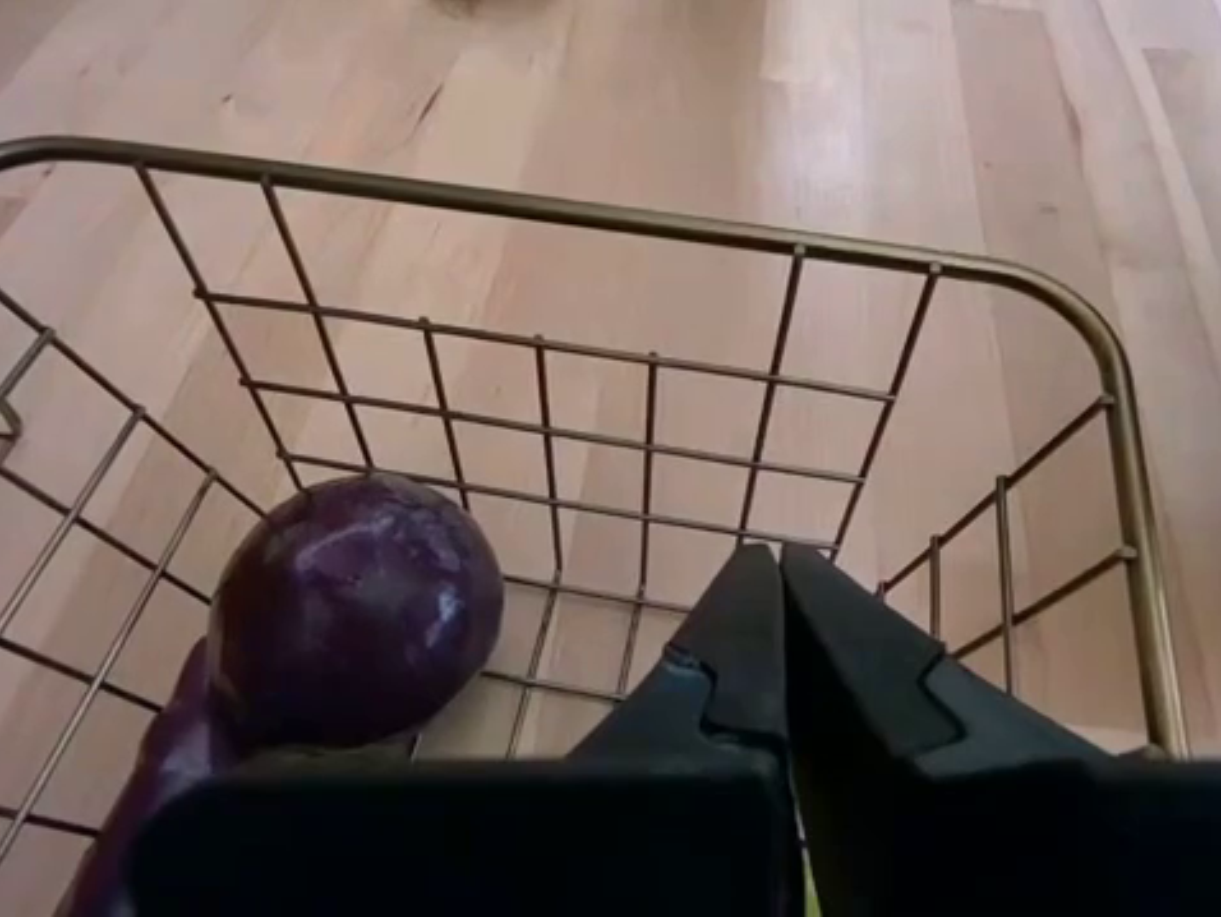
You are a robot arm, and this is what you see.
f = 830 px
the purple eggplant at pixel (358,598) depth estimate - 18.5 cm
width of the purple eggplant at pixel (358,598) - 6.5 cm
